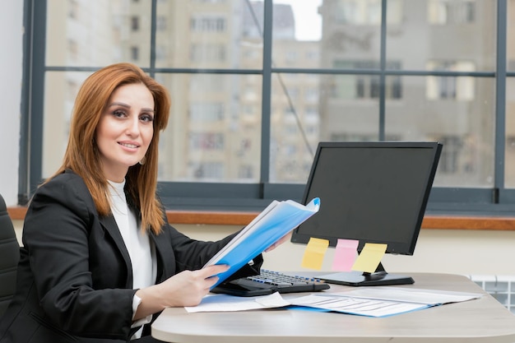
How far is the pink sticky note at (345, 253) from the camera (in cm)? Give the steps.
Edge pixels: (345, 239), (345, 271)
Real size ≈ 8.3 cm
Size in pixels = 271 − 239 = 32 px
Focal length ≈ 1270 px
Distance = focal length × real size / size in pixels = 1270 × 8.3 / 32 = 329.4 cm
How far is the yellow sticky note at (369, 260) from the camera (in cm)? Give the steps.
Edge pixels: (352, 270), (387, 245)
Real size ≈ 10.9 cm
Size in pixels = √((387 − 352)² + (270 − 245)²) = 43 px
Distance = focal length × real size / size in pixels = 1270 × 10.9 / 43 = 321.9 cm
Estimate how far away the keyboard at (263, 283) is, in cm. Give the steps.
Edge pixels: (211, 291), (324, 282)
Real size ≈ 28.0 cm
Size in pixels = √((324 − 211)² + (291 − 282)²) = 113 px
Distance = focal length × real size / size in pixels = 1270 × 28.0 / 113 = 314.7 cm
